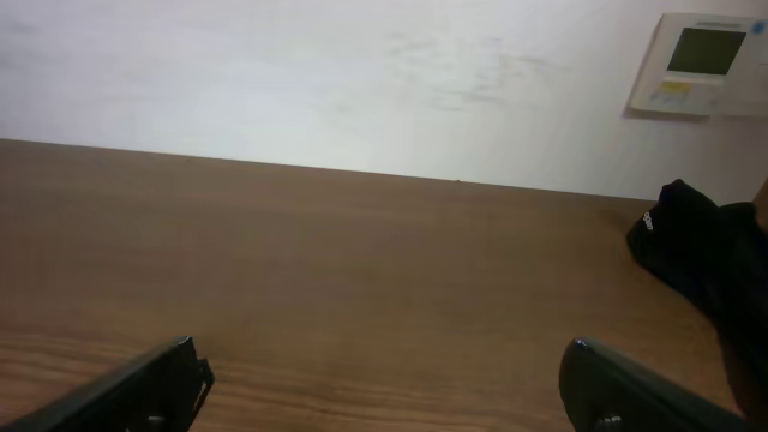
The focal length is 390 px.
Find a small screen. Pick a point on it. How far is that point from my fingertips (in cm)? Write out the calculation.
Where the fingertips would meet: pixel (379, 357), depth ≈ 9.5 cm
Small screen: pixel (699, 66), depth ≈ 52.2 cm
Forward = object depth − fingertip depth = 52.2 − 9.5 = 42.7 cm
Right of the fingertips ≈ 43.2 cm
Down from the fingertips ≈ -23.5 cm
Distance = √(forward² + right² + down²) = √(42.7² + 43.2² + (-23.5)²) = 65.1 cm
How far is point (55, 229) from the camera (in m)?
0.424
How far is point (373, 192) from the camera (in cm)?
57.2
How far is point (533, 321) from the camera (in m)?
0.363
